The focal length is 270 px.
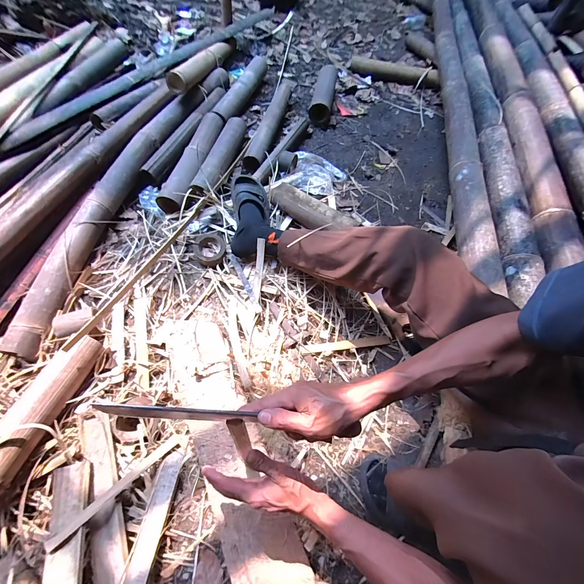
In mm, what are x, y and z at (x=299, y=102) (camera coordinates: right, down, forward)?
(35, -844, 1212)

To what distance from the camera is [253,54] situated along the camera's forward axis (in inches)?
56.68

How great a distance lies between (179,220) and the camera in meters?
0.816

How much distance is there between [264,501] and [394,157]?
1126mm

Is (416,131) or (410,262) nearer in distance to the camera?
(410,262)

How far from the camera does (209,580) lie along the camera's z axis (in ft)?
1.511

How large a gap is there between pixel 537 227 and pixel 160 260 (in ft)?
3.320

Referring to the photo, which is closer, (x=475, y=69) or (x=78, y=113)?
(x=78, y=113)

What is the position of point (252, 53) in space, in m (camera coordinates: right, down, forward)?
(-0.207, -1.260, 1.438)

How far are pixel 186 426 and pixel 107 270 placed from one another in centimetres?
48.6

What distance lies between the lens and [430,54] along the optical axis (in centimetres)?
138.5

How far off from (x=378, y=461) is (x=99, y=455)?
547mm

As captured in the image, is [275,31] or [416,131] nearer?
[416,131]

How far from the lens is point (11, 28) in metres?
0.952

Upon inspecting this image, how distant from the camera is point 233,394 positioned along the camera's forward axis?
57.1 cm

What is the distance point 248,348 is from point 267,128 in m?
0.820

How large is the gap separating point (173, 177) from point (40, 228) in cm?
38.2

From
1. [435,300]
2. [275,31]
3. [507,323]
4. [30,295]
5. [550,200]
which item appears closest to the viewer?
[507,323]

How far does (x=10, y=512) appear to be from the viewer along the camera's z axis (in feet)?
1.589

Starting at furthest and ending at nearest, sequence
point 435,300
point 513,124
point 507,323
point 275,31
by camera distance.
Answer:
point 275,31
point 513,124
point 435,300
point 507,323

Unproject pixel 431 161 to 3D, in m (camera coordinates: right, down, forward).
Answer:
(0.529, -0.492, 1.028)

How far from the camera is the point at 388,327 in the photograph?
2.277ft

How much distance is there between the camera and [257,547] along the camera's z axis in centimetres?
46.0
